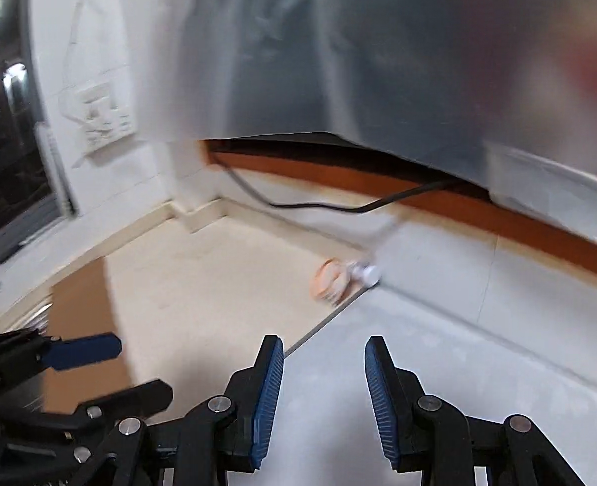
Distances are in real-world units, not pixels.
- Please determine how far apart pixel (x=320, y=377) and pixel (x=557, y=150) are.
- They're about 276 mm apart.
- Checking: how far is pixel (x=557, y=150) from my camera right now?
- 132 mm from the camera.
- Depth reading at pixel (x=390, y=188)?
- The depth is 295 mm.
